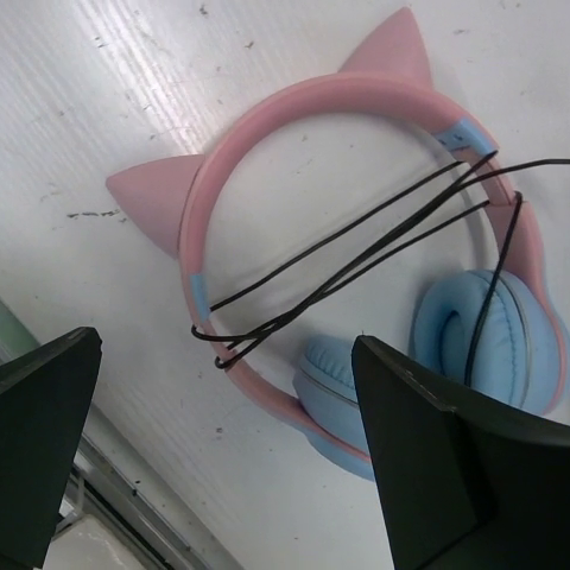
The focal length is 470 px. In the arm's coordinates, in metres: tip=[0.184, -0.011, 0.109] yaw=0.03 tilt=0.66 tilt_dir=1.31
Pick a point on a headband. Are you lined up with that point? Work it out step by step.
Headband: pixel (201, 232)
Going straight down, the gripper lands at: (197, 287)
Gap right in the picture ~ 0.004 m
Gap up in the picture ~ 0.025 m
Picture right, in the arm's axes = (cos(yaw), sin(yaw)) = (cos(0.03), sin(0.03)) = (1.000, 0.030)
Picture up, in the arm's axes = (-sin(yaw), cos(yaw)) = (-0.030, 1.000)
Move = gap right * picture right + gap up * picture up = 0.004 * (1.000, 0.030) + 0.025 * (-0.030, 1.000) = (0.003, 0.025) m
Goal = tip + move = (0.184, -0.011) + (0.003, 0.025) = (0.187, 0.014) m
Distance to move = sqrt(0.003**2 + 0.025**2) = 0.025 m
Lined up (within 0.02 m)? 0.025 >= 0.02, so no
